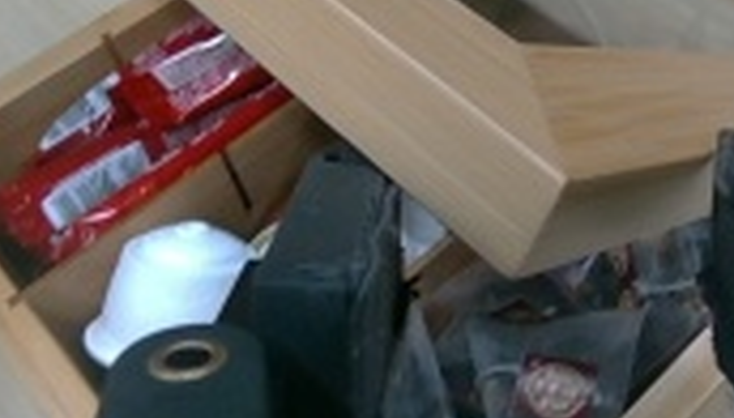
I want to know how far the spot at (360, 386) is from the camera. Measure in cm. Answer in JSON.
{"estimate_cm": 7.4}
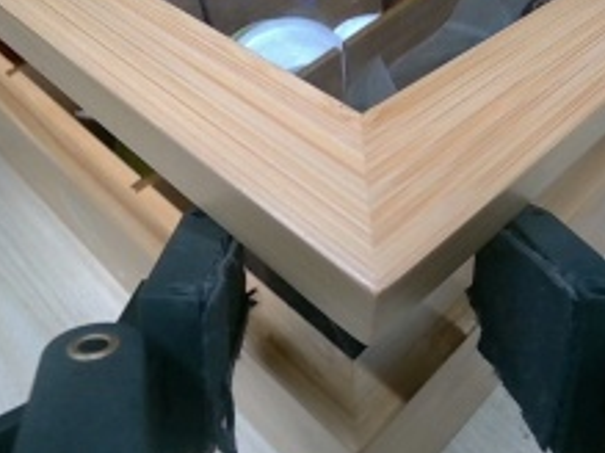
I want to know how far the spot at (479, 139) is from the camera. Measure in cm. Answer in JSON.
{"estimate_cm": 8.4}
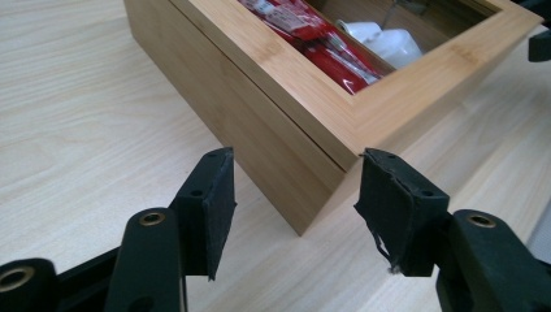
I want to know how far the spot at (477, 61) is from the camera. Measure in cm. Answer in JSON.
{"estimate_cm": 15.9}
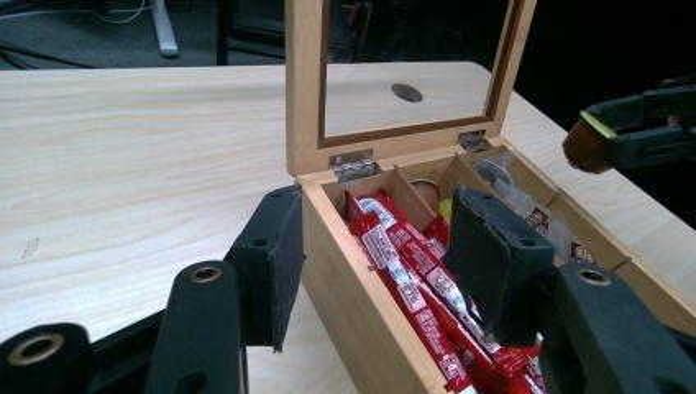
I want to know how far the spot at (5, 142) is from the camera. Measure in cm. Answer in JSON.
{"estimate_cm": 28.1}
